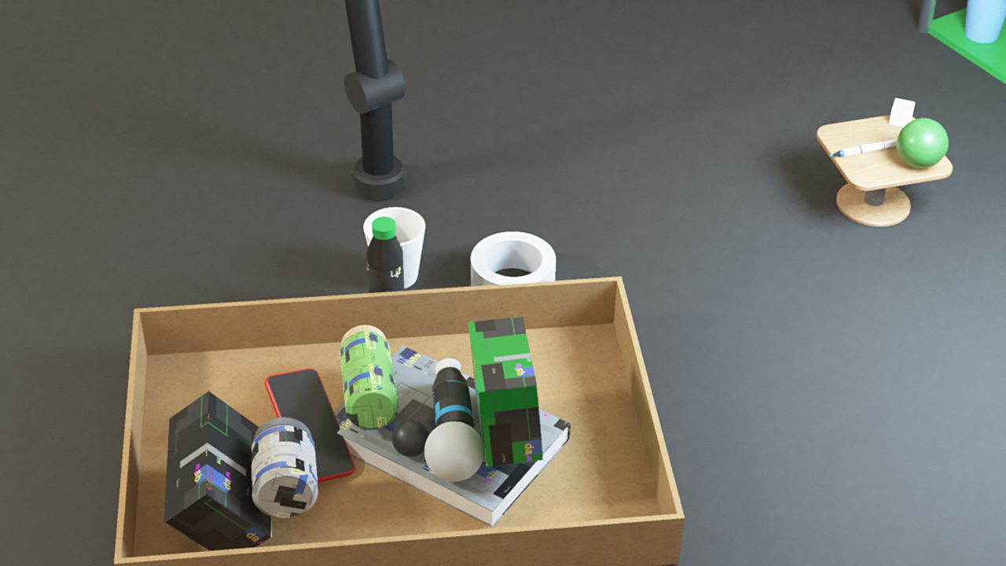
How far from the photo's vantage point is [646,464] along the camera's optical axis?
1.933m

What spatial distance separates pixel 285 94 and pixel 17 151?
15.72 inches

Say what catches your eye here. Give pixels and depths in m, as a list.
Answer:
- jar [368, 378]: 1.895 m
- ball [409, 438]: 1.873 m

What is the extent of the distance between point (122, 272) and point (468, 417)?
0.570m

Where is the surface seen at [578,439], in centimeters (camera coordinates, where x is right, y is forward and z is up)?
(8.9, 196.3, -18.4)

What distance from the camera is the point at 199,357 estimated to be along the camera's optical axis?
2062 millimetres

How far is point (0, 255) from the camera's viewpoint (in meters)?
2.211

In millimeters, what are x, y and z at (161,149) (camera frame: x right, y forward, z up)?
(-492, 2396, 192)

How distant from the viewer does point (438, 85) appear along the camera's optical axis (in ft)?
8.303

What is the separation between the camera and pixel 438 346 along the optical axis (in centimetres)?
208.2

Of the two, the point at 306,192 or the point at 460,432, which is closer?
the point at 460,432

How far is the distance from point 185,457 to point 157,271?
45.2cm

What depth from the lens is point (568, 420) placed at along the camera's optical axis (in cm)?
198.5

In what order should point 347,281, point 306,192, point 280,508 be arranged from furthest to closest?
point 306,192 → point 347,281 → point 280,508

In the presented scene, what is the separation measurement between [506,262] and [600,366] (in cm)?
22.3

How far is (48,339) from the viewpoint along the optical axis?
82.20 inches

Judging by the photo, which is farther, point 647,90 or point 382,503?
point 647,90

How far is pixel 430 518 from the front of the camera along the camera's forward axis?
6.123 feet
